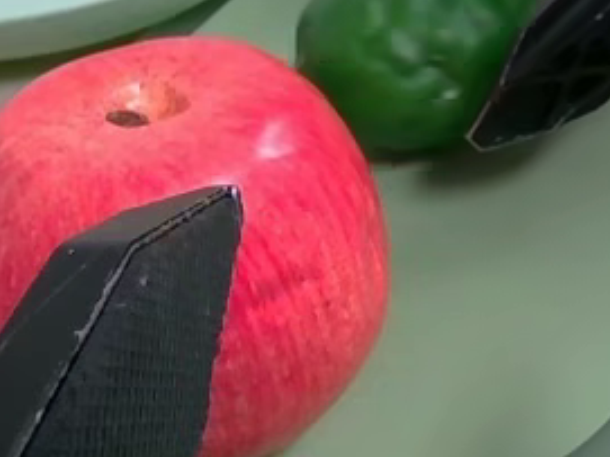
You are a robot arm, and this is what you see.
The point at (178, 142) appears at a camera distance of 15.0 centimeters.
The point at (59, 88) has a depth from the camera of 16.7 centimeters.
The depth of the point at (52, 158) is 15.0 centimeters.
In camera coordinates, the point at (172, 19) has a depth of 30.8 centimeters.
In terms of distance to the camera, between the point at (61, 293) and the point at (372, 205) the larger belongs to the point at (372, 205).
